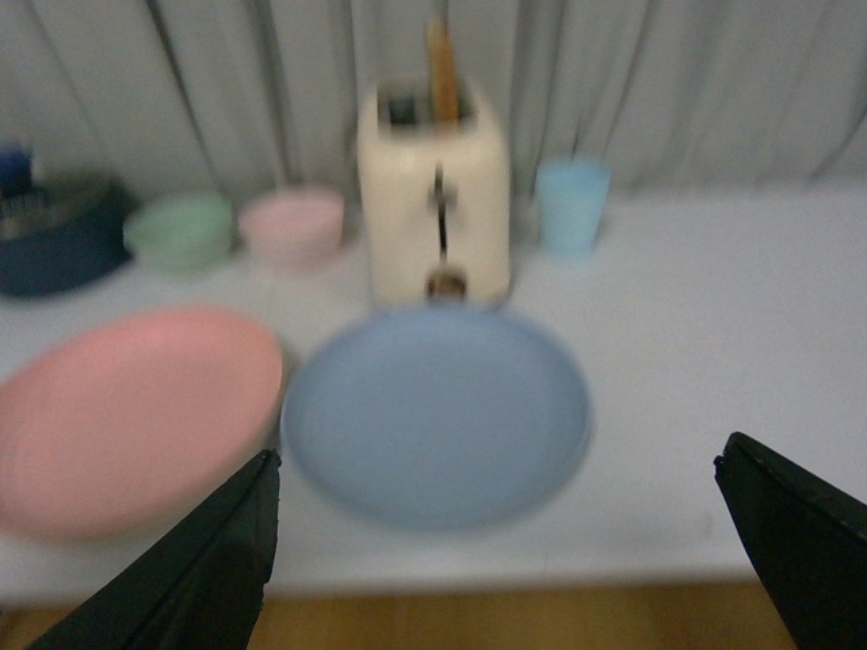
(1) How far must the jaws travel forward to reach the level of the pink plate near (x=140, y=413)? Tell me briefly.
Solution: About 26.9 centimeters along the axis.
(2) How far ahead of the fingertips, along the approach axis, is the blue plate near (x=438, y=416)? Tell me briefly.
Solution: 25.3 centimeters.
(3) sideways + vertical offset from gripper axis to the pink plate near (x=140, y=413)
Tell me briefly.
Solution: Go 24.9 centimeters to the left and 20.8 centimeters down.
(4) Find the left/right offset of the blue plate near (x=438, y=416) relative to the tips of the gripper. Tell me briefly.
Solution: 0.6 centimeters to the left, more or less.
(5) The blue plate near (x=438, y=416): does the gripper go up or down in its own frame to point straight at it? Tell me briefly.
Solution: Move the gripper down.
